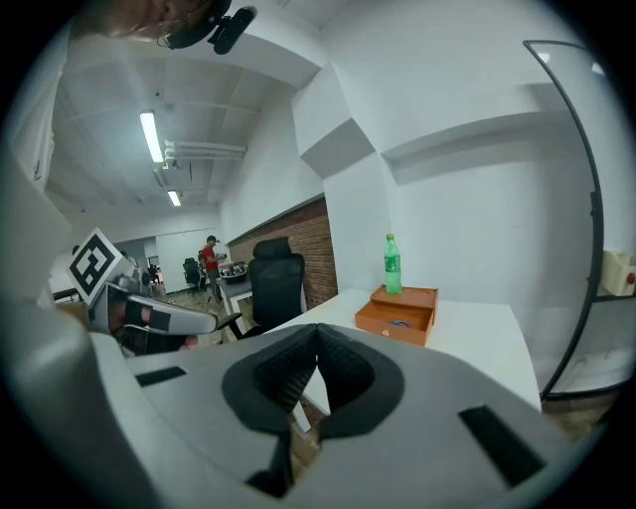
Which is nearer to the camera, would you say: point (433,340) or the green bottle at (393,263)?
Point (433,340).

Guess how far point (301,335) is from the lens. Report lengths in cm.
About 9.5 centimetres.

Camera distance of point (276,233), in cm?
About 195.0 centimetres.

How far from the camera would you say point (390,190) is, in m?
About 0.676 metres.

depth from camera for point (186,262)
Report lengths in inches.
About 156.2 inches.

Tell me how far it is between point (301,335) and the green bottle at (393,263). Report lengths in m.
About 0.526 metres.

